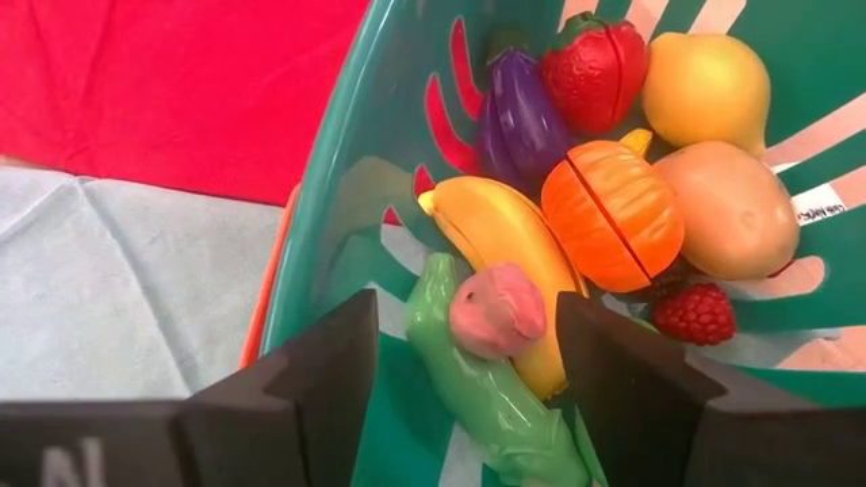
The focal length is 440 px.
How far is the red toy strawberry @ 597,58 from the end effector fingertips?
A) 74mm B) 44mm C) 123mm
C
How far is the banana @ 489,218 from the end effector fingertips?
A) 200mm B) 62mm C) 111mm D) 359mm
B
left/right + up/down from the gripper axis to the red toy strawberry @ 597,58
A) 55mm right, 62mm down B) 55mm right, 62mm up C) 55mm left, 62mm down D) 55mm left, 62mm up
B
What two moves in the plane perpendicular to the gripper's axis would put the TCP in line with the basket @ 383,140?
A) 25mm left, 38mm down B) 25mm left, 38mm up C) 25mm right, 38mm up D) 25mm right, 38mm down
B
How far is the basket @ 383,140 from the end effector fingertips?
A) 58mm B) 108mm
A
